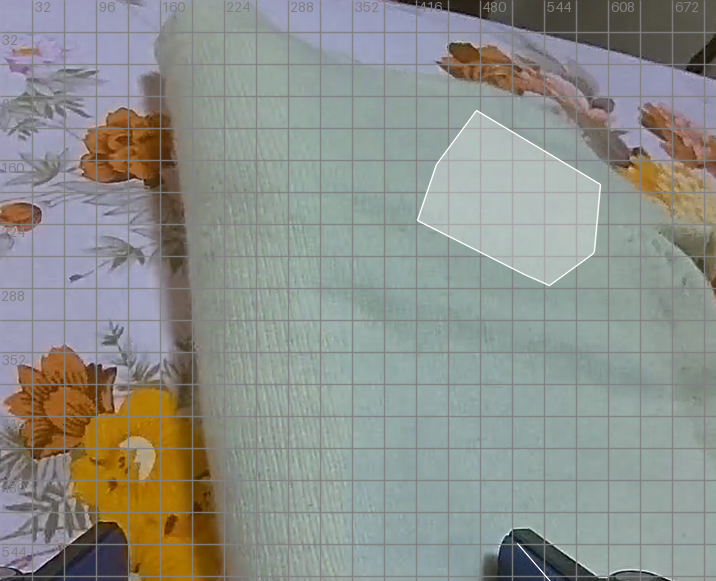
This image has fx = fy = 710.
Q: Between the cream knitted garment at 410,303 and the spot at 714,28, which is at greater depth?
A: The spot at 714,28
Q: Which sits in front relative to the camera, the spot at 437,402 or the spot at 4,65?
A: The spot at 437,402
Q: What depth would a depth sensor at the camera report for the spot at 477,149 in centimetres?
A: 25.3 cm
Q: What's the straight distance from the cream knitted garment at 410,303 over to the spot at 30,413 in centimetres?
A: 9.9 cm
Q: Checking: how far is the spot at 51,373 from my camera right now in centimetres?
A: 17.3 cm
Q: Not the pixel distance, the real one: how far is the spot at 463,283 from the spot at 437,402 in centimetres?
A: 4.2 cm
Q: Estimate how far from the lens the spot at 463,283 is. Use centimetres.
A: 18.9 cm
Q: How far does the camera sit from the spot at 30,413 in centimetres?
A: 16.1 cm
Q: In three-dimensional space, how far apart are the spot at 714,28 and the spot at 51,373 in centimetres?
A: 266.3 cm
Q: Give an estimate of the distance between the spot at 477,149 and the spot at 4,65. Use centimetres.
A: 21.1 cm
